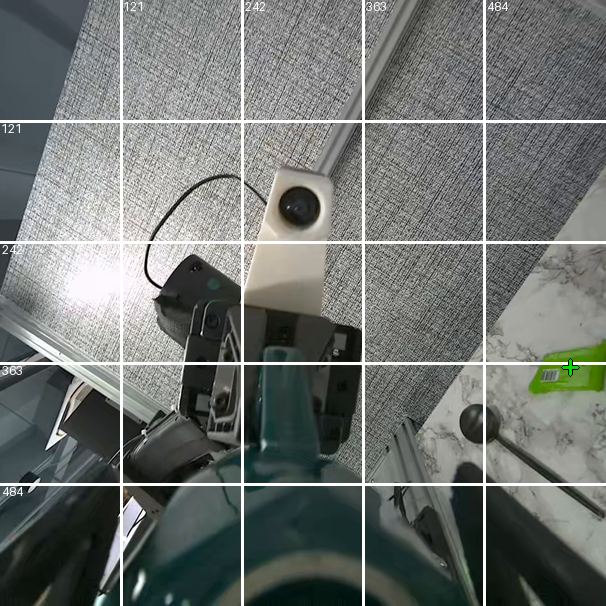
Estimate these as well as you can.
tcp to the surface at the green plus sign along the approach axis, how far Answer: 231 millimetres
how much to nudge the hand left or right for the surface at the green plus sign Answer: Right: 320 millimetres
